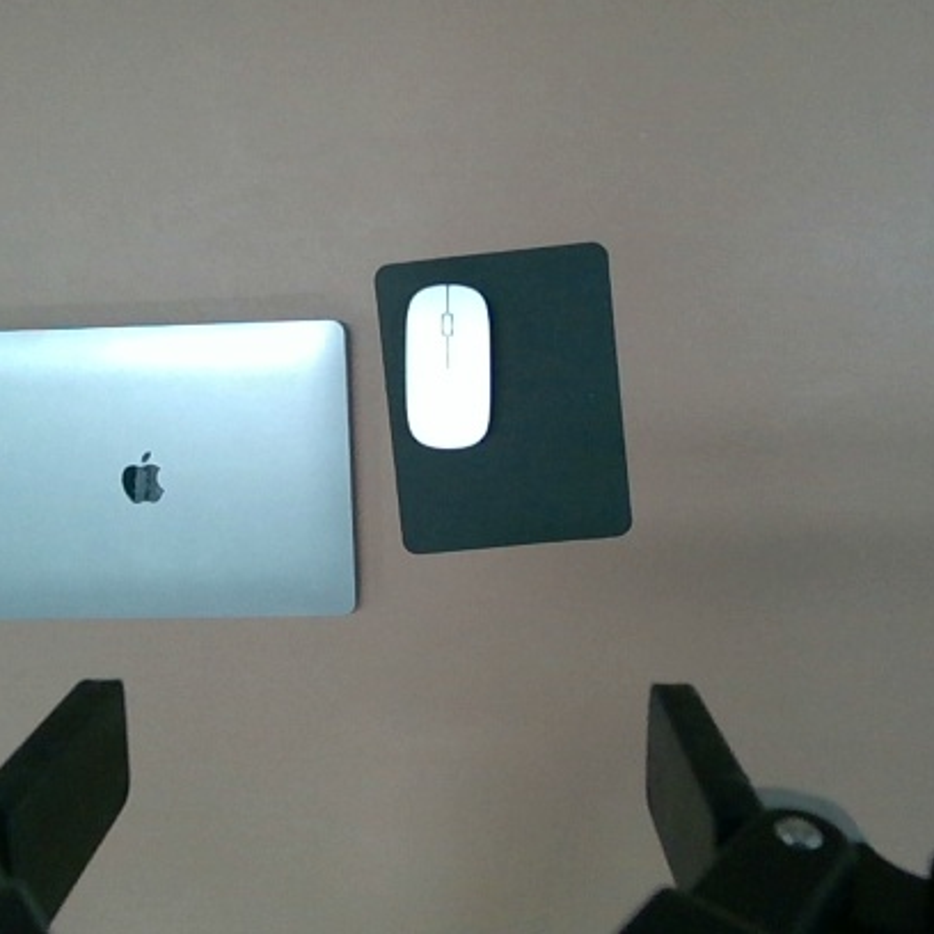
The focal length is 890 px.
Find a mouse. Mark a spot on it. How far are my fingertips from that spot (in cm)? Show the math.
Where the fingertips would meet: pixel (386, 730), depth ≈ 16.4 cm
Mouse: pixel (447, 321), depth ≈ 62.1 cm
Ahead = object depth - fingertip depth = 62.1 - 16.4 = 45.7 cm
Right of the fingertips ≈ 1.4 cm
Down from the fingertips ≈ -11.3 cm
Distance = sqrt(ahead^2 + right^2 + down^2) = sqrt(45.7^2 + 1.4^2 + (-11.3)^2) = 47.1 cm
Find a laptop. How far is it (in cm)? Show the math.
Pixel: (131, 470)
Edge pixels: (137, 328), (147, 617)
Apparent size = sqrt((147 - 137)^2 + (617 - 328)^2) = 289 px
Physical size ≈ 21.1 cm
Distance from the camera = focal length * physical size / apparent size = 890 * 21.1 / 289 = 65.0 cm
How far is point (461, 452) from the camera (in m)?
0.634
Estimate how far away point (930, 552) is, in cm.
62.6
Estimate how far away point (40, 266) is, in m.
0.638
